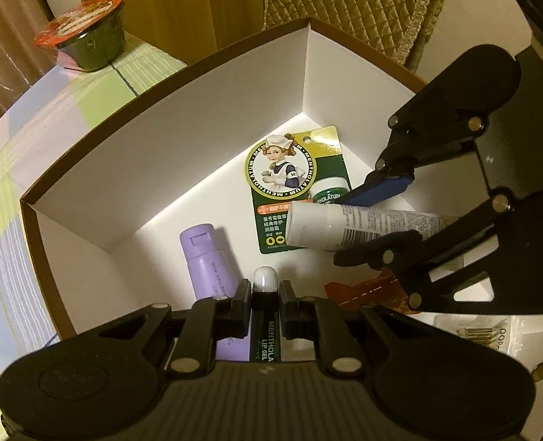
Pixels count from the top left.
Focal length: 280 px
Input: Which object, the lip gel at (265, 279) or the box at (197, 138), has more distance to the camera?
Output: the box
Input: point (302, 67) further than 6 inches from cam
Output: yep
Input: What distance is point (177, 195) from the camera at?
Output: roughly 9 inches
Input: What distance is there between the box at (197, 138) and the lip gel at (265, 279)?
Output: roughly 5 inches
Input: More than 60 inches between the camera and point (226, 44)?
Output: nope
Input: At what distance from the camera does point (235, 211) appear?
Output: roughly 9 inches
